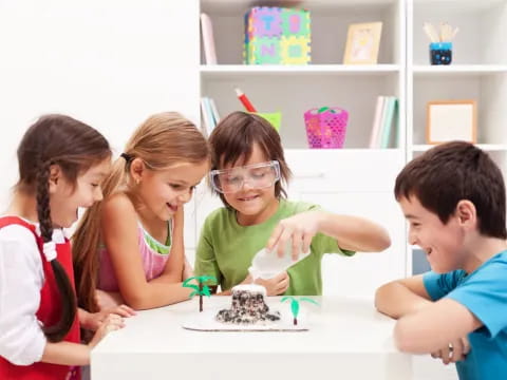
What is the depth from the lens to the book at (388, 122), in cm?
287.7
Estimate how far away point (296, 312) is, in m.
1.158
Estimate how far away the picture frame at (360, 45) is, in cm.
291.4
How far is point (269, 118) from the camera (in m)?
2.809
